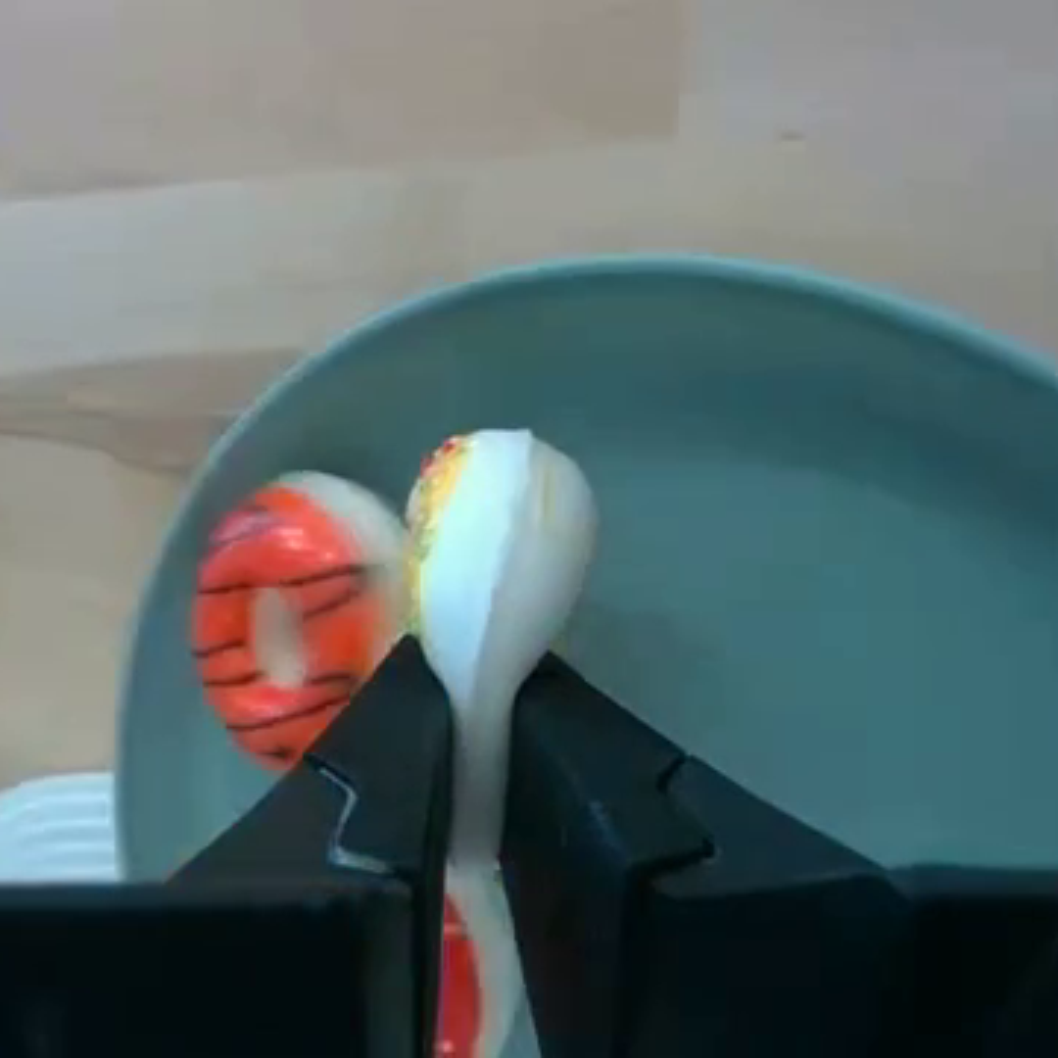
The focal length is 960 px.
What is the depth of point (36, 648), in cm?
23.1
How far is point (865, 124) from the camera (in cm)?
11.4
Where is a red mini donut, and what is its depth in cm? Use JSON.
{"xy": [295, 618], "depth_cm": 14.3}
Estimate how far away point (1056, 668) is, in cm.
10.6
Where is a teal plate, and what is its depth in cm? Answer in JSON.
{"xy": [956, 606], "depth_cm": 11.2}
